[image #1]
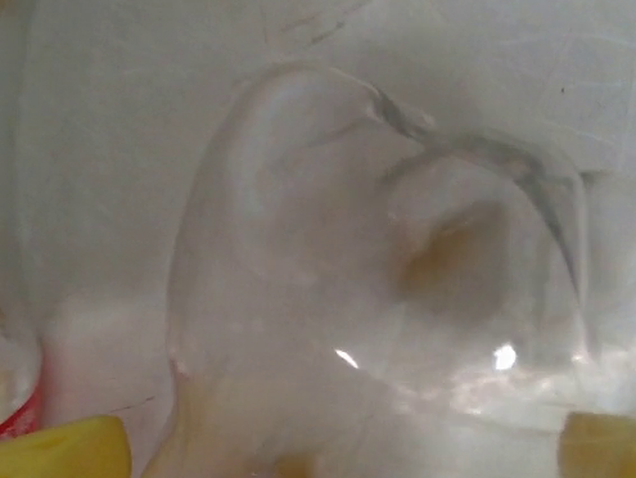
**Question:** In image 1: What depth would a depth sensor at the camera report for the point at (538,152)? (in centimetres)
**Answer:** It's roughly 10.3 cm from the lens.

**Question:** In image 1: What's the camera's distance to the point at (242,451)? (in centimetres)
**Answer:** Looks like 12.0 cm.

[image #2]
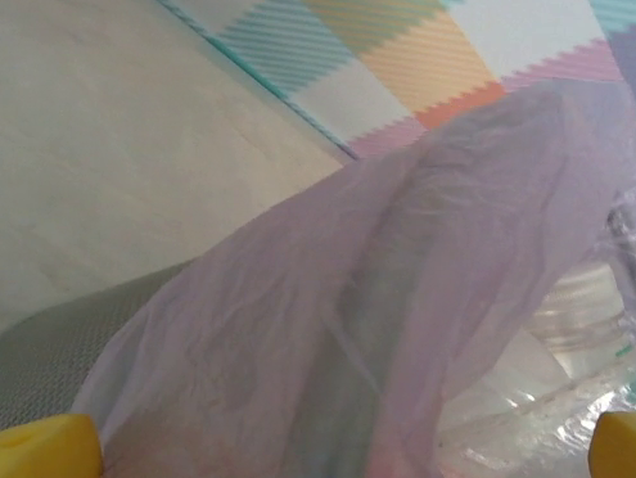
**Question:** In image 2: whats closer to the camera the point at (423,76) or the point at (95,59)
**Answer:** The point at (95,59) is in front.

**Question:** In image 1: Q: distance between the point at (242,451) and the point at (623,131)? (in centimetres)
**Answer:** It comes to 11.0 cm.

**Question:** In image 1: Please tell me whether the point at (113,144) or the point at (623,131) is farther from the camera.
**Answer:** the point at (113,144)

